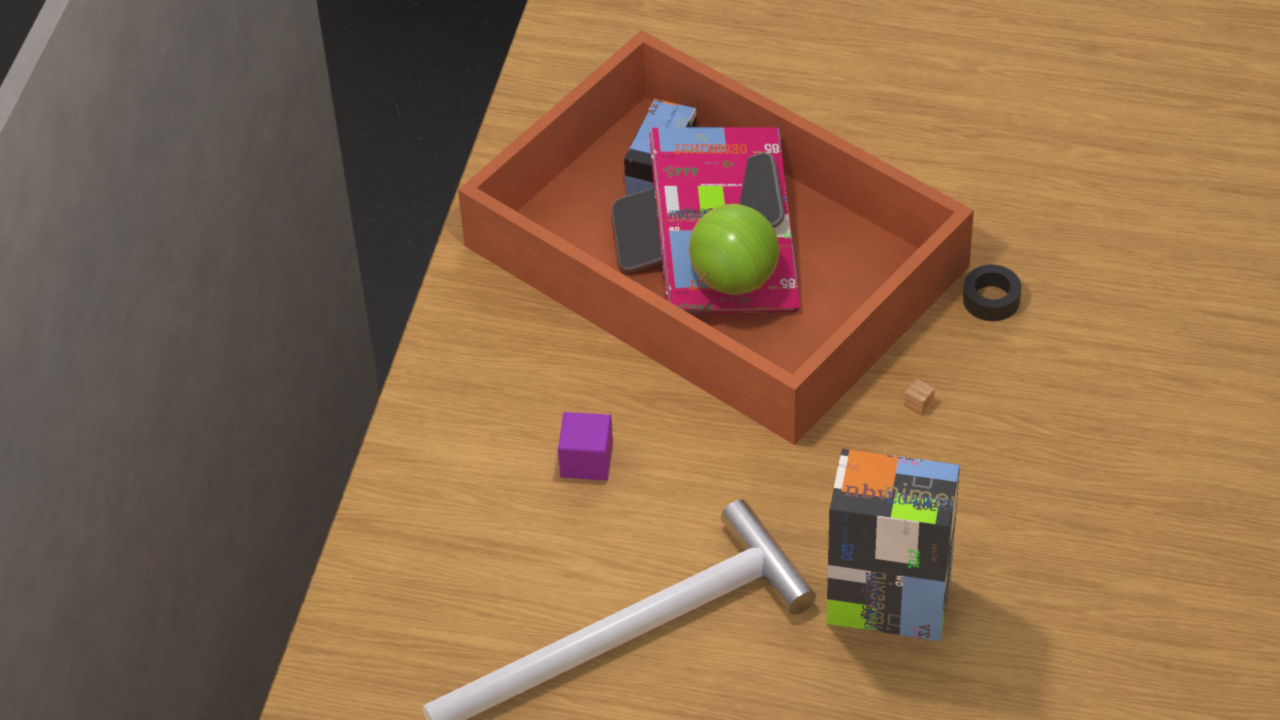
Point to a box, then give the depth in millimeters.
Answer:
[891, 543], 2301 millimeters

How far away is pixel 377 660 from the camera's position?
2396 mm

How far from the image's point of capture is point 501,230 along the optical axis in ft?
8.61

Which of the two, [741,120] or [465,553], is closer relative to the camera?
[465,553]

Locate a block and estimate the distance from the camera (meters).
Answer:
(919, 397), 2.531 meters

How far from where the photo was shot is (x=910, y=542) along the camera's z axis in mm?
2295

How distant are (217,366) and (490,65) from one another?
1174mm

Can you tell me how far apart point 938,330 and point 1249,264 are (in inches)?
11.51

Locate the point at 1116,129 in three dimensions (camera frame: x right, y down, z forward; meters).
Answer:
(0.448, -0.216, 2.755)

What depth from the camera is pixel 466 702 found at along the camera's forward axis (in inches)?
92.08

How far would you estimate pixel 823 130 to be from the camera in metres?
2.66

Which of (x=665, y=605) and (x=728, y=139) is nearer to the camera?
(x=665, y=605)

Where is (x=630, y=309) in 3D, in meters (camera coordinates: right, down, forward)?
(-0.008, -0.044, 2.564)

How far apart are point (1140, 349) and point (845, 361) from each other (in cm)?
26.9

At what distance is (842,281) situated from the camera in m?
2.64

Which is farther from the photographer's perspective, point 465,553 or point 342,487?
point 342,487

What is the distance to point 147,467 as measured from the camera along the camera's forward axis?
9.650 feet

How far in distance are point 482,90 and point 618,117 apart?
1.39m

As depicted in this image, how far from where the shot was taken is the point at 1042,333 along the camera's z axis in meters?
2.60
